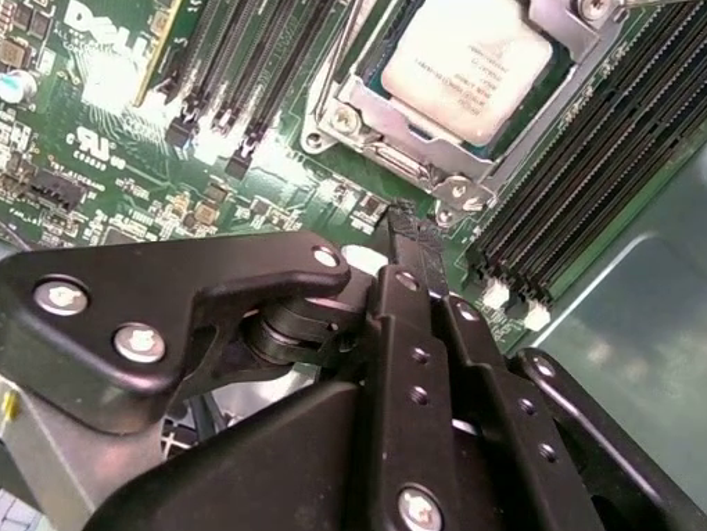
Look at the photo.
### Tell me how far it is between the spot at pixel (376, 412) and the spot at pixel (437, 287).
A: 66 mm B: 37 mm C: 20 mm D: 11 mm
A: 66 mm

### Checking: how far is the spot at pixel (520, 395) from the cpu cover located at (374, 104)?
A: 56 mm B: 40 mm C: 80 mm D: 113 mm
D: 113 mm

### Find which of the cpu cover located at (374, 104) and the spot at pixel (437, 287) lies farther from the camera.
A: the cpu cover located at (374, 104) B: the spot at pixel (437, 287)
A: the cpu cover located at (374, 104)

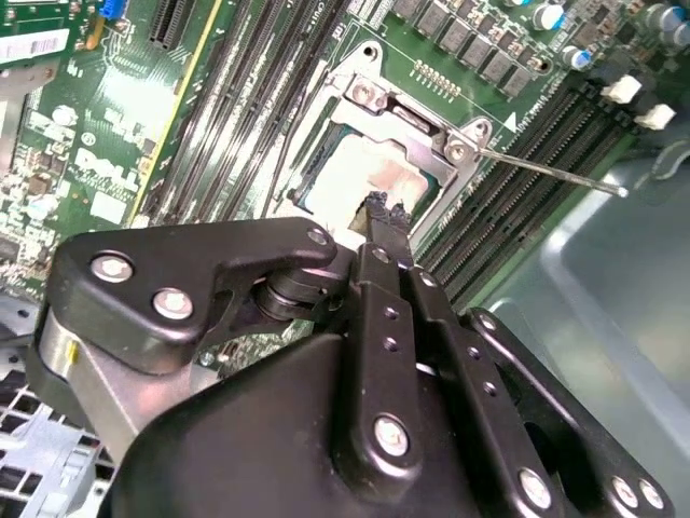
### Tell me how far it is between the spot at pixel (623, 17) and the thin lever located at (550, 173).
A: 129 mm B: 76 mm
B: 76 mm

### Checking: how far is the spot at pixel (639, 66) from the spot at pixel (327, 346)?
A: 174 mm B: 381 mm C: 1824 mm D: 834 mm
A: 174 mm

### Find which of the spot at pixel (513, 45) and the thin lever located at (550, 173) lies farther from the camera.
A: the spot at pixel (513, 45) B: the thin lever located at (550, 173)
A: the spot at pixel (513, 45)

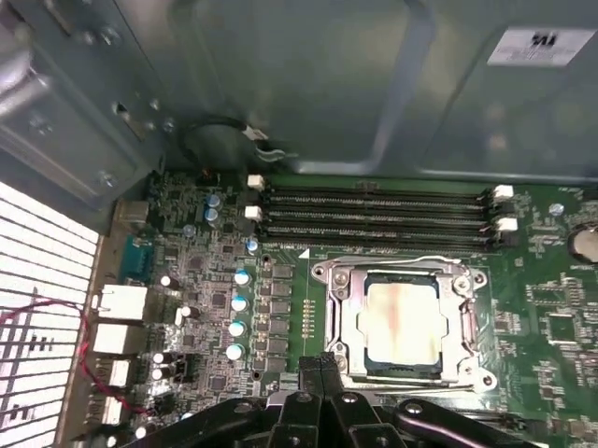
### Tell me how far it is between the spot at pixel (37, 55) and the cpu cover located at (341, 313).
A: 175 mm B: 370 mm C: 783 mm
A: 175 mm

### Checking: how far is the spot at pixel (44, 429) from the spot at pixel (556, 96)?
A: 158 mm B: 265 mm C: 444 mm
B: 265 mm

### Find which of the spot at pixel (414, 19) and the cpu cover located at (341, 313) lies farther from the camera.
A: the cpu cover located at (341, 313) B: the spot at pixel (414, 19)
A: the cpu cover located at (341, 313)

